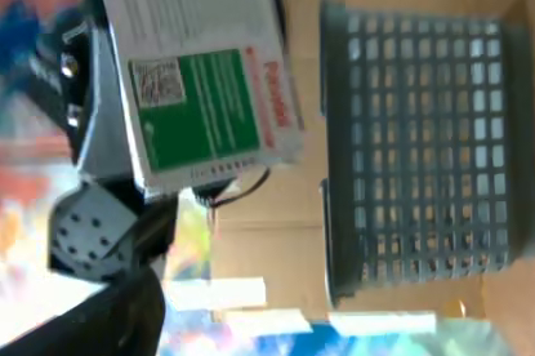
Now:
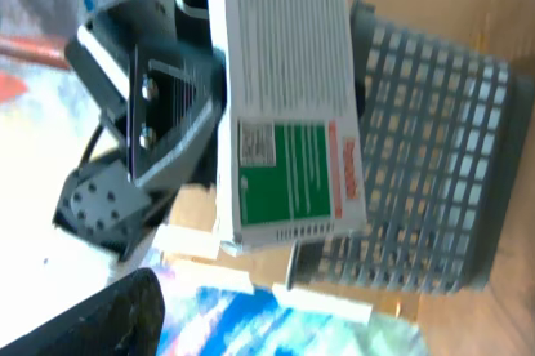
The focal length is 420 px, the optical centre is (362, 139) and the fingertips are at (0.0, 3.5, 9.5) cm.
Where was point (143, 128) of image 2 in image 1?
[70, 108]
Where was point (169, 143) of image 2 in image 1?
[88, 109]
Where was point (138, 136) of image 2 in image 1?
[67, 117]
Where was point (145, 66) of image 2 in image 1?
[61, 44]
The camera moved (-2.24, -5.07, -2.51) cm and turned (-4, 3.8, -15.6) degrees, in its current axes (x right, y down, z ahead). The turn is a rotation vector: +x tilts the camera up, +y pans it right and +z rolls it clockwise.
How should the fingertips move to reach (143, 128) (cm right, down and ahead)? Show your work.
Match in image 1: (70, 108)
Lens distortion: small
With the camera's turn undone = (70, 108) rotated by (4, -3.8, 15.6) degrees = (47, -10)
Disparity in y = -10 - 128 = -138 px
Pixels from centre = -10 - 139 = -149 px
Depth = (focal length * move down - pixels from centre * move ahead) / disparity = (420 * (-5.07) - (-149) * (-2.51)) / (-138) = (-2129.4 - 373.99) / (-138) = -2503.39 / (-138) = 18.1 cm
Right of the camera = (x - centre x) * depth / focal length = (143 - 362) * 18.1 / 420 = -9.4 cm
Down from the camera = (y - centre y) * depth / focal length = (128 - 139) * 18.1 / 420 = -0.5 cm
From the fingertips = (right, down, depth) - fingertips = (-9.4, -0.5, 18.1) - (0.0, 3.5, 9.5) = (-9.4, -4.0, 8.6) cm
Would closing now pinch that exact spot? no
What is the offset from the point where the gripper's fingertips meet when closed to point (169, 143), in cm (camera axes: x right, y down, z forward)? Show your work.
Match in image 1: (88, 109)
Lens distortion: small
With the camera's turn undone = (88, 109) rotated by (4, -3.8, 15.6) degrees = (66, -4)
Disparity in y = -4 - 143 = -147 px
Pixels from centre = -4 - 139 = -143 px
Depth = (focal length * move down - pixels from centre * move ahead) / disparity = (420 * (-5.07) - (-143) * (-2.51)) / (-147) = (-2129.4 - 358.93) / (-147) = -2488.33 / (-147) = 16.9 cm
Right of the camera = (x - centre x) * depth / focal length = (169 - 362) * 16.9 / 420 = -7.8 cm
Down from the camera = (y - centre y) * depth / focal length = (143 - 139) * 16.9 / 420 = 0.2 cm
From the fingertips = (right, down, depth) - fingertips = (-7.8, 0.2, 16.9) - (0.0, 3.5, 9.5) = (-7.8, -3.3, 7.4) cm
Would closing now pinch that exact spot? no
